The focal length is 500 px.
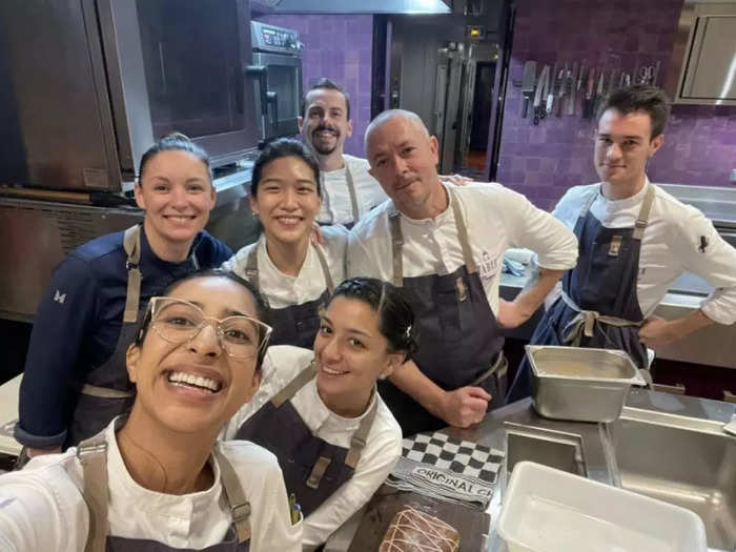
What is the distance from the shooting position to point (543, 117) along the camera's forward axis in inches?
129

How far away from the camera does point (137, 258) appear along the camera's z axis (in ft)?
3.97

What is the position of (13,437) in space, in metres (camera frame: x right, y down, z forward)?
(-1.07, 0.49, 1.49)

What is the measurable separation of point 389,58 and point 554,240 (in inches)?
96.1

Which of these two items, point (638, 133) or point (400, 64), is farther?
point (400, 64)

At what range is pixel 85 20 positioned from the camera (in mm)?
1292

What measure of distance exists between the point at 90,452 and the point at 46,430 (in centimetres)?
62

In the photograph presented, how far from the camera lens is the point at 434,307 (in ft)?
4.83

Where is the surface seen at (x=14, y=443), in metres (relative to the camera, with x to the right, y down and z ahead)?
(-1.05, 0.50, 1.47)

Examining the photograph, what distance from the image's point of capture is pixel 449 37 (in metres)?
4.38

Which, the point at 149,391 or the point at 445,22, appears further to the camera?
the point at 445,22

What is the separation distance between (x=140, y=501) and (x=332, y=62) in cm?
344

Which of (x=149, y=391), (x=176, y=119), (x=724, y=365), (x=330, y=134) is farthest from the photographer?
(x=724, y=365)

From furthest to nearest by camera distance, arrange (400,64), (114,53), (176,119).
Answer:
(400,64), (176,119), (114,53)

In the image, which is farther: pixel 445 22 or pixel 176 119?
pixel 445 22

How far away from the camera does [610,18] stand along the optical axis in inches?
118

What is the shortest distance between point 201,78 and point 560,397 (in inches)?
60.4

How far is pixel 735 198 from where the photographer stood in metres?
3.12

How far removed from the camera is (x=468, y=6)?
3.11 metres

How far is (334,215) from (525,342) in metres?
1.34

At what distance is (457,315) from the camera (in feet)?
4.83

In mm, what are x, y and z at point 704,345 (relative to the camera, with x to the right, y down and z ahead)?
(1709, 352, 2512)

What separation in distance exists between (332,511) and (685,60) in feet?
10.6
